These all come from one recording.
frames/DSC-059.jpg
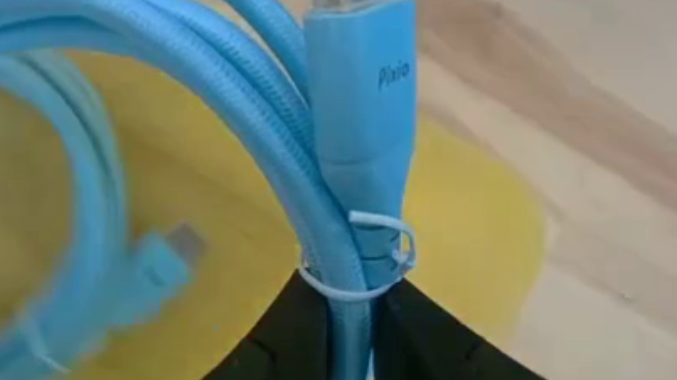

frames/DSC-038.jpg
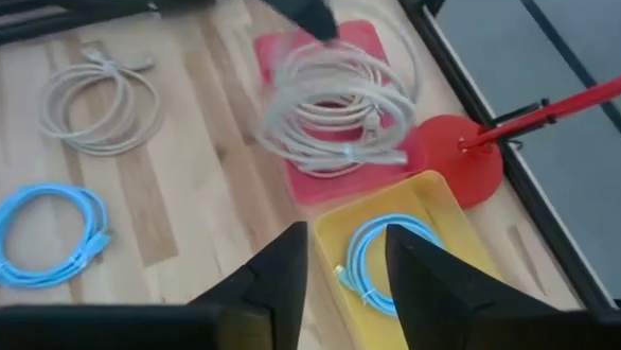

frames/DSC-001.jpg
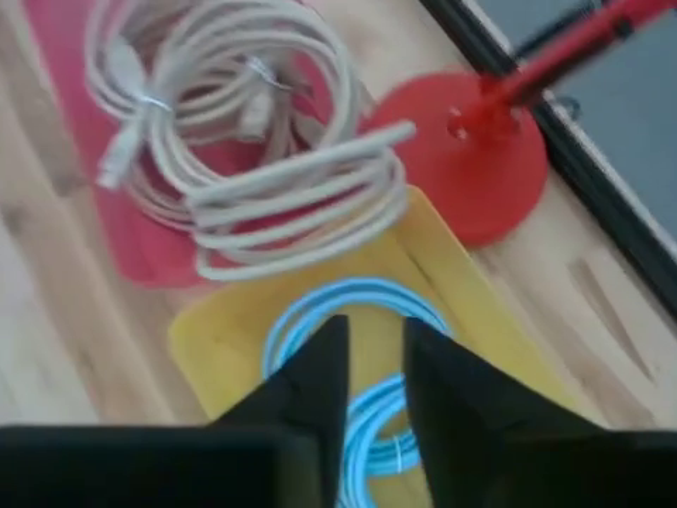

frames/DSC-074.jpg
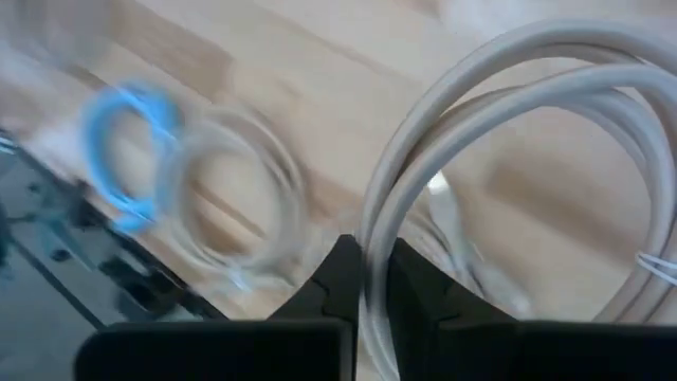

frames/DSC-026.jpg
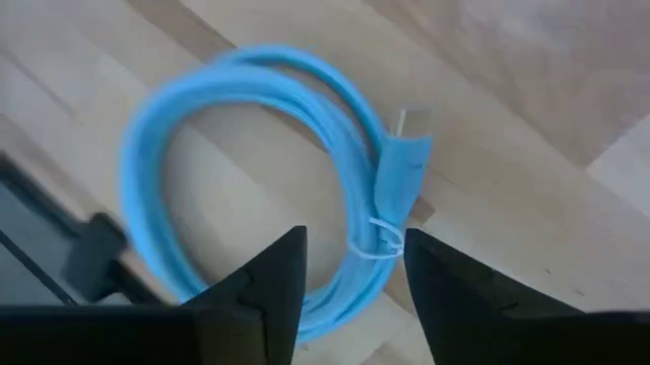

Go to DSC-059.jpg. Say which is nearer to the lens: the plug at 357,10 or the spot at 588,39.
the plug at 357,10
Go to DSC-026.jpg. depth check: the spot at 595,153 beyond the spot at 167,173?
no
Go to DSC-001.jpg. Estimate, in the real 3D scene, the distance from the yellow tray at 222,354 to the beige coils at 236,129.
about 16.4 cm
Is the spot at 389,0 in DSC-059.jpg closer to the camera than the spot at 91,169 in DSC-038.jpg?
yes
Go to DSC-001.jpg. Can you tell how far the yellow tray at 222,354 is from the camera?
about 33.1 cm
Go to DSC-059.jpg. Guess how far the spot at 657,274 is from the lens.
about 22.8 cm
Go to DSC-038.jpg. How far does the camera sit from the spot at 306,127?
about 50.6 cm
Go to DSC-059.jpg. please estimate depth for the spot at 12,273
about 17.4 cm
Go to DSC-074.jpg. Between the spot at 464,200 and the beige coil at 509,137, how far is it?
about 5.1 cm
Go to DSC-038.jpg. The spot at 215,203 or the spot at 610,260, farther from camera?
the spot at 610,260
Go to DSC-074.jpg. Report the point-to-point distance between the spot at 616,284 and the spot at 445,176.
about 12.3 cm
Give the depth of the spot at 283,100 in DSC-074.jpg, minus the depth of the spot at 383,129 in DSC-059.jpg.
20.3 cm
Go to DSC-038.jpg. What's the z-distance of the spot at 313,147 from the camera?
about 41.4 cm
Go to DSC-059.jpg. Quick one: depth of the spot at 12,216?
about 17.4 cm
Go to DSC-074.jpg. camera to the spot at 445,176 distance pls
about 24.3 cm
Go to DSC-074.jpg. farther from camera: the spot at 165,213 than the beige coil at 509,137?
yes
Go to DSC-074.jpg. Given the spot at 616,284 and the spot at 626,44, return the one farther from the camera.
the spot at 616,284
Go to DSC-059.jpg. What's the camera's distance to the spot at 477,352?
about 7.1 cm
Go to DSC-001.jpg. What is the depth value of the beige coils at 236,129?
about 33.3 cm
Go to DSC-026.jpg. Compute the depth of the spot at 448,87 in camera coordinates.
about 11.9 cm
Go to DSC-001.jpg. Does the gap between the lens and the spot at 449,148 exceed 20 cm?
yes
